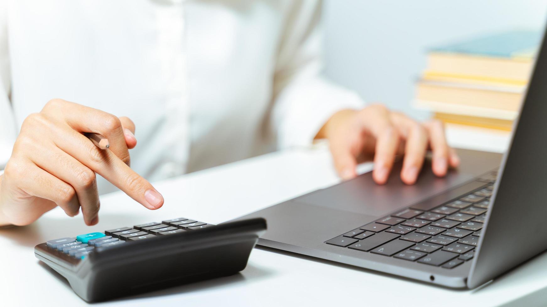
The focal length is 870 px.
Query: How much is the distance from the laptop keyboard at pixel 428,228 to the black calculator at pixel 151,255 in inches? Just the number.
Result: 8.8
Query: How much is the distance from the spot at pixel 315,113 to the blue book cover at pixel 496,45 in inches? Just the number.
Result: 11.4
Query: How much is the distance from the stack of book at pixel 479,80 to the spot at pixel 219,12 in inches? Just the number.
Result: 14.4
